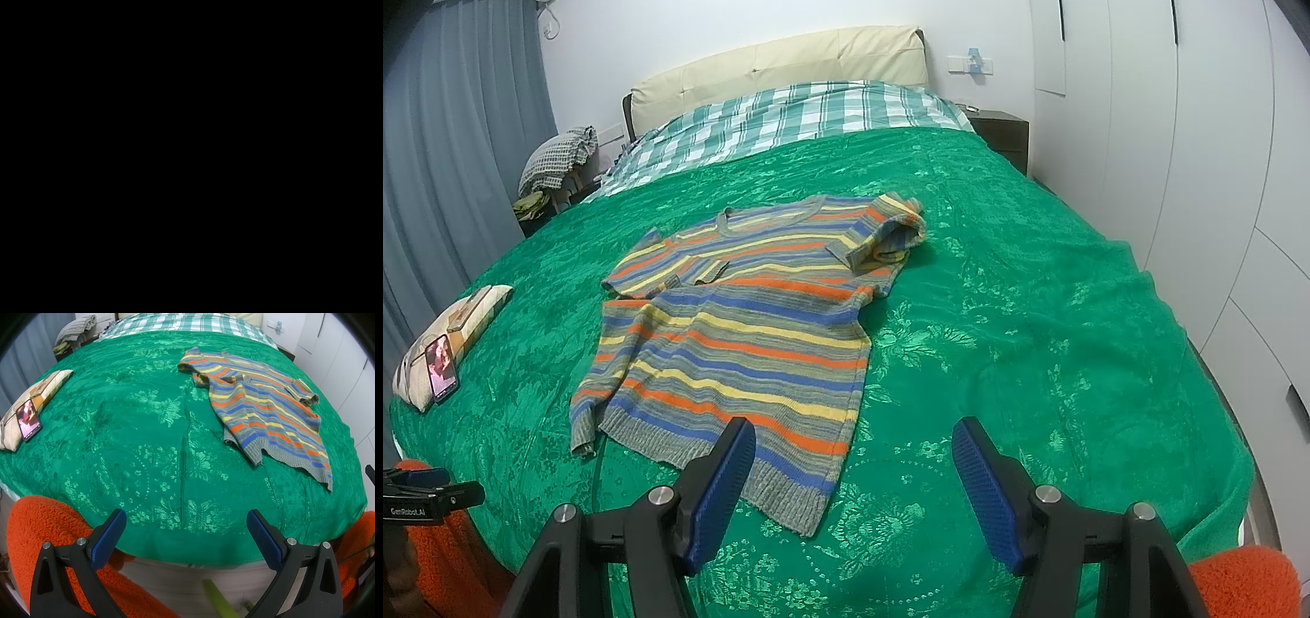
Of the sweater at (265, 412) and the spot at (174, 530), the shallower in depth is the spot at (174, 530).
In this image, the depth of the spot at (106, 505) is roughly 171 millimetres.
The depth of the spot at (274, 451) is 209 millimetres.
The estimated distance from the sweater at (265, 412) to the spot at (274, 451) is 102 millimetres.
The distance between the lens and the spot at (135, 475) is 188 millimetres.
Comparing how far the spot at (252, 561) and the spot at (63, 459) are from the camera, the farther is the spot at (63, 459).
The distance between the lens and the spot at (138, 493) is 179 millimetres.
